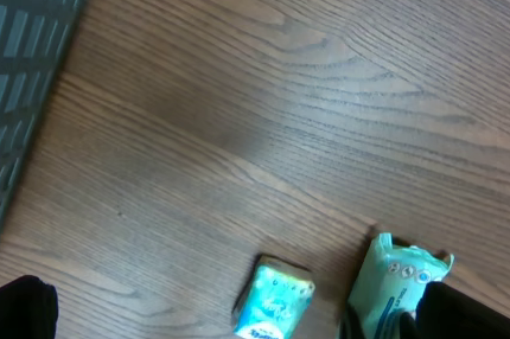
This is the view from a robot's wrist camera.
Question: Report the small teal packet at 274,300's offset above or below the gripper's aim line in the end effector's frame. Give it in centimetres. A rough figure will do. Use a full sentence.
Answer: For the arm to point straight at the small teal packet at 274,300, its up/down shift in gripper coordinates is 18 cm down.

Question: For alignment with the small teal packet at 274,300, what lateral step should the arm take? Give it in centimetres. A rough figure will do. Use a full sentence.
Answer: The lateral offset of the small teal packet at 274,300 from the gripper fingertips is 4 cm right.

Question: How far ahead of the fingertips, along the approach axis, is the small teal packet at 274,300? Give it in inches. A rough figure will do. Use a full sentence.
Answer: For the fingertips to be even with the small teal packet at 274,300, the arm must advance 7 in.

